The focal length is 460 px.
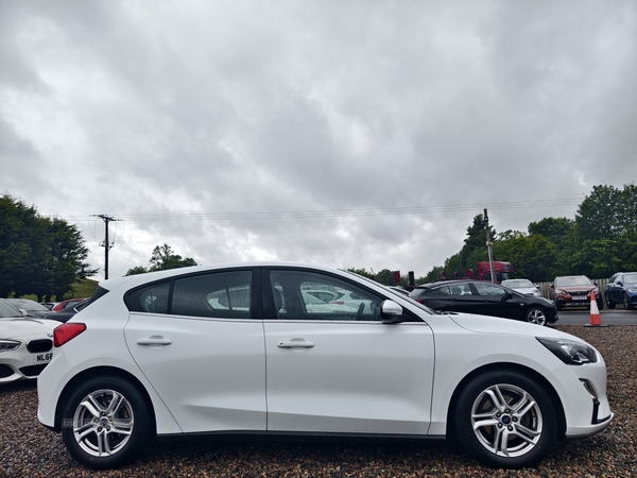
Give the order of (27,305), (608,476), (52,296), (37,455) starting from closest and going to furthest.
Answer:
(608,476) → (37,455) → (27,305) → (52,296)

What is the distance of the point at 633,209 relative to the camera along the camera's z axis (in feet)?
186

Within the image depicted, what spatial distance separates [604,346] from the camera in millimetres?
8281

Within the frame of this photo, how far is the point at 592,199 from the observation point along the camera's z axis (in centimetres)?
5819

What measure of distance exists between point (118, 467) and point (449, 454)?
2386 mm

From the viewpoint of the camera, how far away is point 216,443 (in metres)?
3.80

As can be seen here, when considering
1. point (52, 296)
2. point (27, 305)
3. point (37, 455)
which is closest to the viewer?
point (37, 455)

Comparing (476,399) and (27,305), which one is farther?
(27,305)

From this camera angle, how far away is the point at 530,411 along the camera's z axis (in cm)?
313

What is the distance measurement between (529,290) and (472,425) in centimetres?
1740

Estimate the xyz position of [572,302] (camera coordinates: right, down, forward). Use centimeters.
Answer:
(1045, 260, 1895)

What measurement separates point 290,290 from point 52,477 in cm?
209

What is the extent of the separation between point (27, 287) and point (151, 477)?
50.1 metres

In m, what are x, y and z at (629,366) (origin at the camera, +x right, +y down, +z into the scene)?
(4.28, 1.76, 6.36)

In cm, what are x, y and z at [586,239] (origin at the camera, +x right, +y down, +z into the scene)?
(3366, 7, 5791)

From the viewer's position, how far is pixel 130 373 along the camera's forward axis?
3.33 m

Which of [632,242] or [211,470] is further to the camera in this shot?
[632,242]

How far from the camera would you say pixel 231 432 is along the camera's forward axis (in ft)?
10.5

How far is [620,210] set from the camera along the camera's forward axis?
5684 centimetres

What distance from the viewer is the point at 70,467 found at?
336 centimetres

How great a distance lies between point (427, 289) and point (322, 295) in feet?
30.6

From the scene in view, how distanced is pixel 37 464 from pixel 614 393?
18.0 ft

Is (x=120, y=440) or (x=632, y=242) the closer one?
(x=120, y=440)
